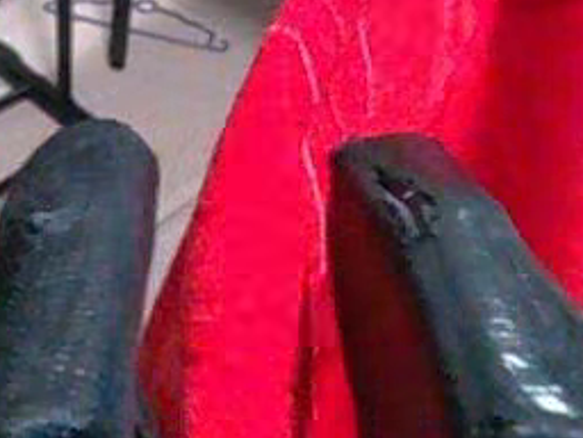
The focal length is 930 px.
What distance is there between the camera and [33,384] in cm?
6.1

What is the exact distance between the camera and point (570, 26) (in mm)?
174

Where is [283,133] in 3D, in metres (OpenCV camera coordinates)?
(-0.001, -0.010, 0.103)

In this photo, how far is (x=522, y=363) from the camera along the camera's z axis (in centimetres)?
6.7

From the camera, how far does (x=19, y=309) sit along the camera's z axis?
65 millimetres

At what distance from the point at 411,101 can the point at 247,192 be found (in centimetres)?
5.8

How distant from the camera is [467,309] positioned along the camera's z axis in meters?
0.07

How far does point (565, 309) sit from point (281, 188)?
0.114 feet

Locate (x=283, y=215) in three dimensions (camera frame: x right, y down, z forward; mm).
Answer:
(-1, -1, 98)

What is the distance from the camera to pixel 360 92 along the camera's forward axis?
12.8 centimetres

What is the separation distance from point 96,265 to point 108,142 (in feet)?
0.07

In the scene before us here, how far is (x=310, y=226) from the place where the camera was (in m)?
0.10

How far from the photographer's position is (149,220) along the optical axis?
0.272ft

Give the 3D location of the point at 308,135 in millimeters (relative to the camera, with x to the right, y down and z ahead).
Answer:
(2, -10, 107)

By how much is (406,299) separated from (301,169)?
0.03 metres

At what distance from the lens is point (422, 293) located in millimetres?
73
